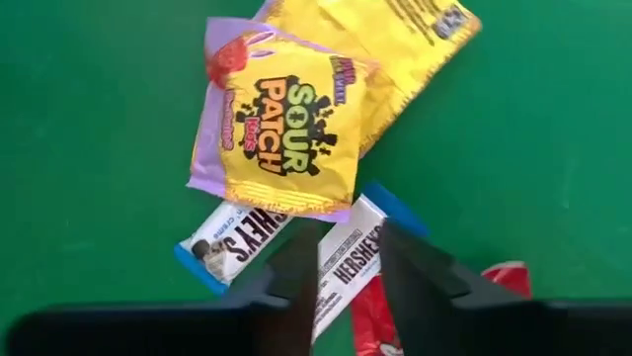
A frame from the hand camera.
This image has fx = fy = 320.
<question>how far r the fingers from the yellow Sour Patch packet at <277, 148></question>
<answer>4.1 centimetres.</answer>
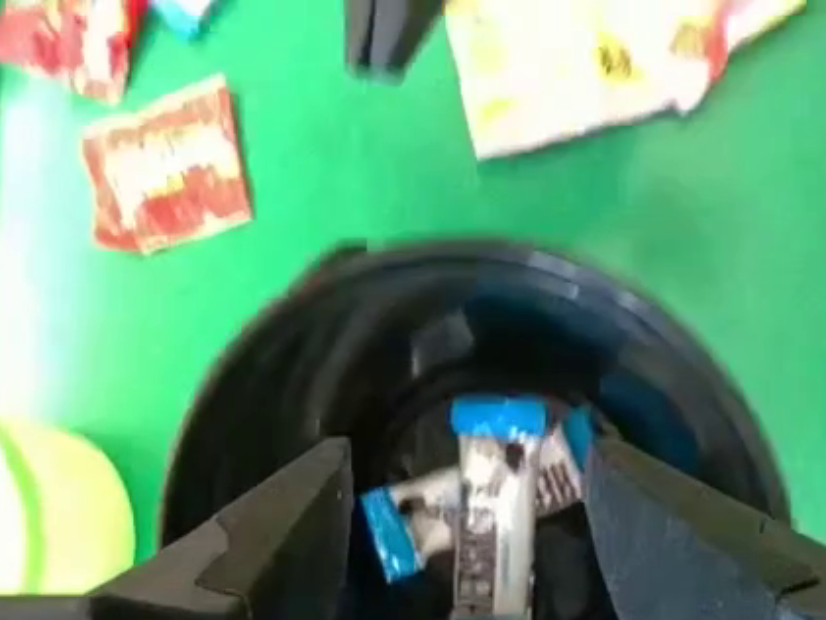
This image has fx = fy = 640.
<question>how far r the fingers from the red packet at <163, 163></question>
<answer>26.5 centimetres.</answer>
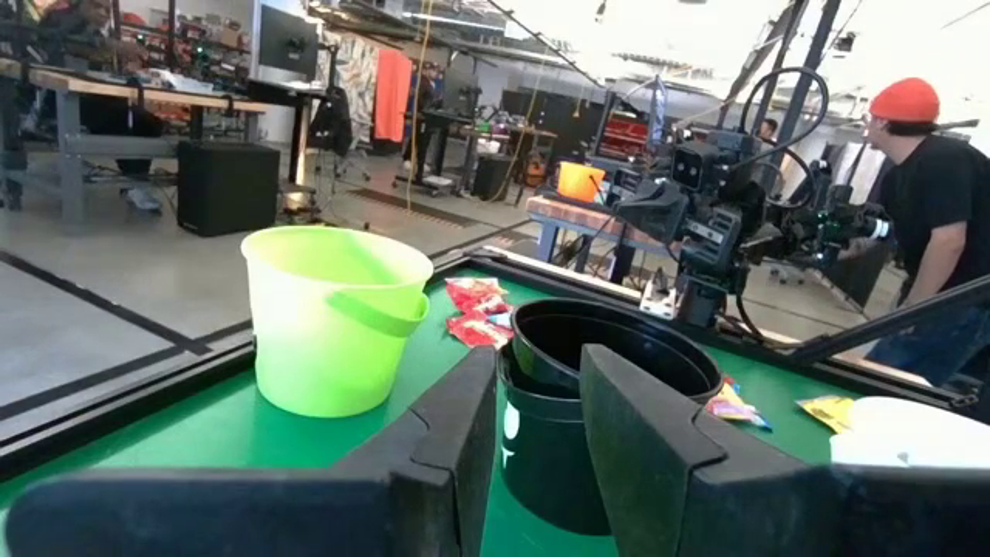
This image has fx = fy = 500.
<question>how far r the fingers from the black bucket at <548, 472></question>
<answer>22.7 centimetres.</answer>
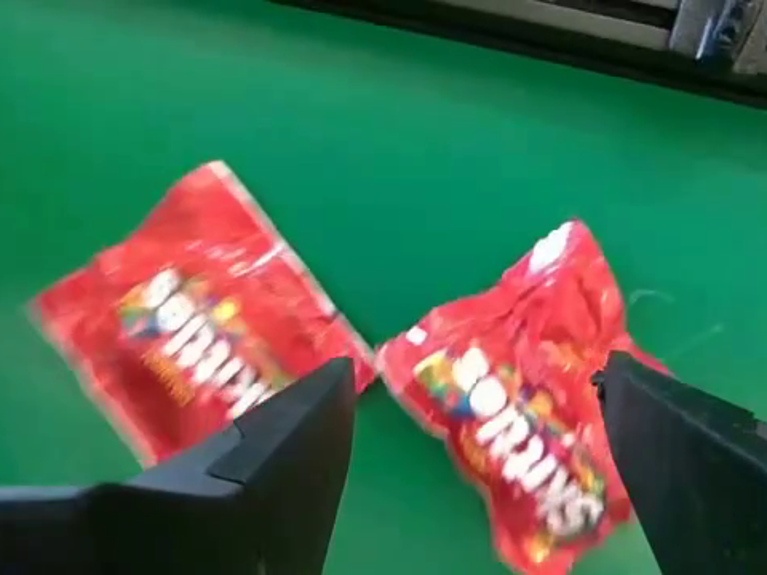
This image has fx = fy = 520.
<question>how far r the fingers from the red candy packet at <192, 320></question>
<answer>9.2 centimetres.</answer>
